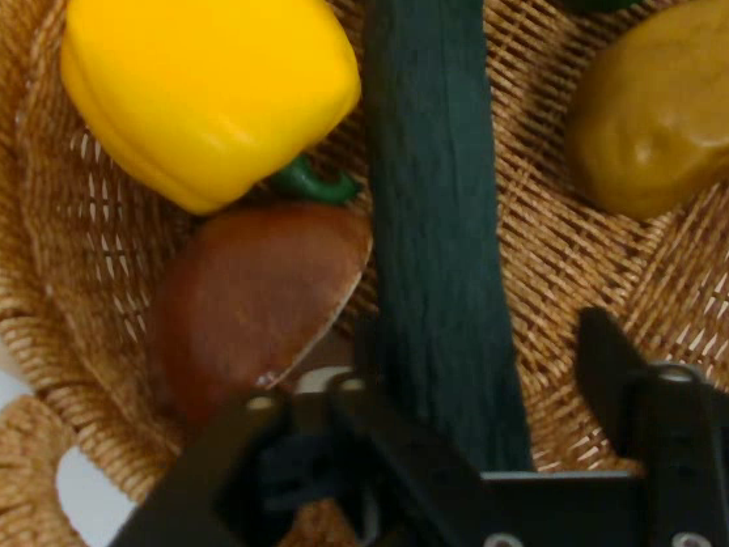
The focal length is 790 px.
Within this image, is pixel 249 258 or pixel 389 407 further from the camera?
pixel 249 258

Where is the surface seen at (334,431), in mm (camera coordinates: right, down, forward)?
(-5, 28, 140)

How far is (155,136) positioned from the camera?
0.211 m

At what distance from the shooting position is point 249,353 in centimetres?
20.2

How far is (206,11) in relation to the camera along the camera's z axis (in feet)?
0.688

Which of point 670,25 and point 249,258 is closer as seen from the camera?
point 249,258

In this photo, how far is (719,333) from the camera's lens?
0.853 feet

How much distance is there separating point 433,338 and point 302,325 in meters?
0.033

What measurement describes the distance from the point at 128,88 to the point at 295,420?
0.361 feet

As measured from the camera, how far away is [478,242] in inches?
8.41

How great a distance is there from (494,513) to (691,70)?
7.43 inches

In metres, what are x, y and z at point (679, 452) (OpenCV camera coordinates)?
(0.045, 0.025, 0.115)

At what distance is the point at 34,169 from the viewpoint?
0.230m

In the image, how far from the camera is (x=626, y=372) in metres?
0.159

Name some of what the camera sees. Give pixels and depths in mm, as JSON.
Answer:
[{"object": "cucumber", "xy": [437, 194], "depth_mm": 219}, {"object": "brown mushroom", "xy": [249, 312], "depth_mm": 206}]

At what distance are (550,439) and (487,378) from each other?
0.251 feet

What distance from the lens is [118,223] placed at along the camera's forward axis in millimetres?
263

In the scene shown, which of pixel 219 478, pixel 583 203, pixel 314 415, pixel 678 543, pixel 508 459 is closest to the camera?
pixel 678 543
